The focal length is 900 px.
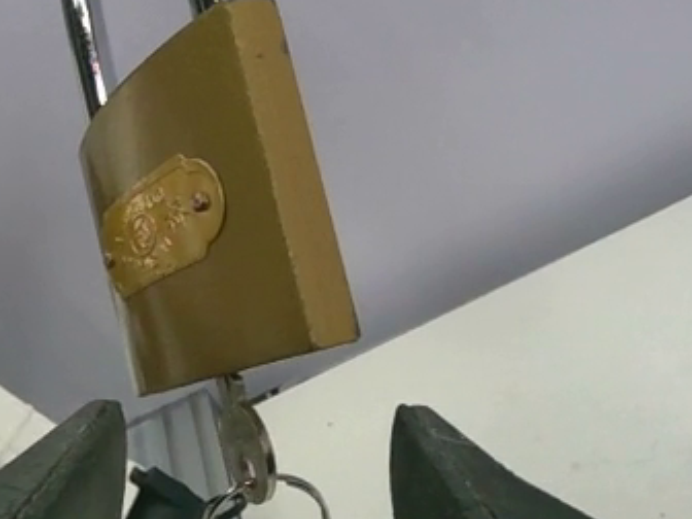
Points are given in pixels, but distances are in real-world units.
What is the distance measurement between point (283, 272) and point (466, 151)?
0.712 meters

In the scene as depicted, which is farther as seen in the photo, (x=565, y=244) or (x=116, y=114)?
(x=565, y=244)

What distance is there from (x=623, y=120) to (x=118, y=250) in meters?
0.767

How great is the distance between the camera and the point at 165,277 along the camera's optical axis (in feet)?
0.448

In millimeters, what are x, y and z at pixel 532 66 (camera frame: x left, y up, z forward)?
(-159, 165, 798)

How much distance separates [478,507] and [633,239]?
30.10 inches

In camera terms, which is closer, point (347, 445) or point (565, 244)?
point (347, 445)

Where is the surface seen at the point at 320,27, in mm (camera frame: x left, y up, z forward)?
(22, 185, 729)

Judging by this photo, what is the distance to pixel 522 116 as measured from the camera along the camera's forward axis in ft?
2.676

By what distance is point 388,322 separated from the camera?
877mm

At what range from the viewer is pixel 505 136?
2.693 feet

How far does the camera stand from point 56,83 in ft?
2.257

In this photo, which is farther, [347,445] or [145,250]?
[347,445]

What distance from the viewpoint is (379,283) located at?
0.855 m

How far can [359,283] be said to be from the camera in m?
0.849

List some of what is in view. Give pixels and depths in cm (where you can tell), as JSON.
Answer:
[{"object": "silver key", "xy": [246, 441]}, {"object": "padlock", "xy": [217, 196], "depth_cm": 12.7}]

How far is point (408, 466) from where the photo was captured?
126 mm

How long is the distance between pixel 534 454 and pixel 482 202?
27.1 centimetres
